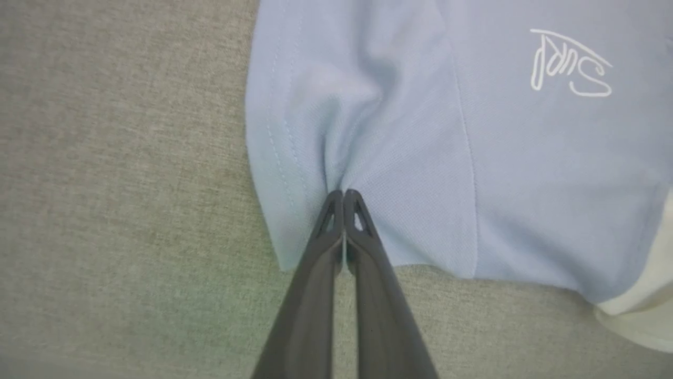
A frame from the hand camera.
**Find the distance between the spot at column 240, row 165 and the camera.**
About 10.5 centimetres.

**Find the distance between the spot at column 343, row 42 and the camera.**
About 11.7 centimetres.

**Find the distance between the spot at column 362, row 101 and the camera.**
About 11.2 centimetres.

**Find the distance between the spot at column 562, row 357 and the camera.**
About 12.8 centimetres.

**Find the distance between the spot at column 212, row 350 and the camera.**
About 10.2 centimetres.

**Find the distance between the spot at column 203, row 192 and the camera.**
About 10.1 centimetres.

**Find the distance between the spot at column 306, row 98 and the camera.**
About 10.9 centimetres.

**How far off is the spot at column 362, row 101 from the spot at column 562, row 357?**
About 17.0 centimetres.

